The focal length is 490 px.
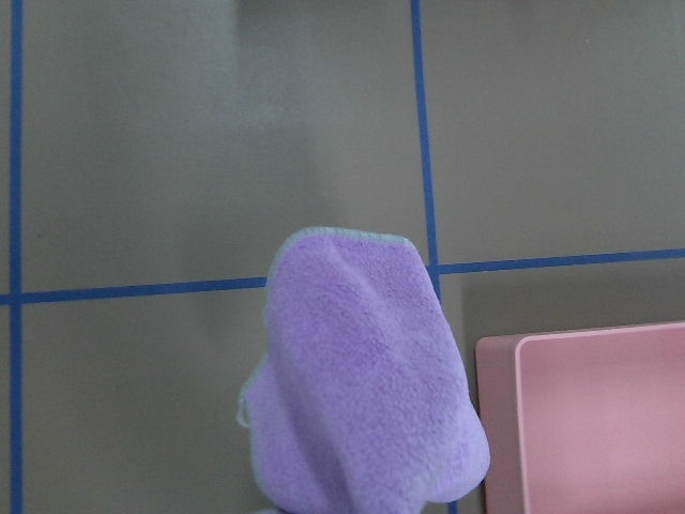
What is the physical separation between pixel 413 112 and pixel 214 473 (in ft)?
1.359

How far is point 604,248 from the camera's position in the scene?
55.4 centimetres

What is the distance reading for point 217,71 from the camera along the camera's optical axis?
1.641 ft

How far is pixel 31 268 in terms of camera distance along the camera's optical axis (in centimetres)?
45.6

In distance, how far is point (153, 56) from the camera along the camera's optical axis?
0.491 m

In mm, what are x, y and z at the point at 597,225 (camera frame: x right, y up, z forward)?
(285, 34, 556)

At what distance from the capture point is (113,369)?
0.459 meters

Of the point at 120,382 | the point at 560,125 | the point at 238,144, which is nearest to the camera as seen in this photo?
the point at 120,382

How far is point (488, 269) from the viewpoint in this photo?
0.529m

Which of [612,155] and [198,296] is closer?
[198,296]

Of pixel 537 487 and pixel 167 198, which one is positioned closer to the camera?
pixel 167 198

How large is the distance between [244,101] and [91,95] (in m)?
0.145

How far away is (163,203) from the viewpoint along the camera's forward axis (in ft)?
1.573

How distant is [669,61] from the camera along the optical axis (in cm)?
59.0

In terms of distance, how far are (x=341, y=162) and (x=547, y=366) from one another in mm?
307

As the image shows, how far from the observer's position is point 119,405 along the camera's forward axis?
1.501 feet

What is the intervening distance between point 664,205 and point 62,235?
2.114 ft

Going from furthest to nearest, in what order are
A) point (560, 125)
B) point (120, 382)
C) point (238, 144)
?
point (560, 125), point (238, 144), point (120, 382)

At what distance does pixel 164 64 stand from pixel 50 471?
15.61 inches

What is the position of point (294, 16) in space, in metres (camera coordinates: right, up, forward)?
(-0.051, 0.250, 0.519)

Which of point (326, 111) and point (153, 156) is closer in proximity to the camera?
point (153, 156)

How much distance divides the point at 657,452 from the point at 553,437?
0.412ft

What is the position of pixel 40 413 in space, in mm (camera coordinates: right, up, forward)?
(-274, -143, 446)
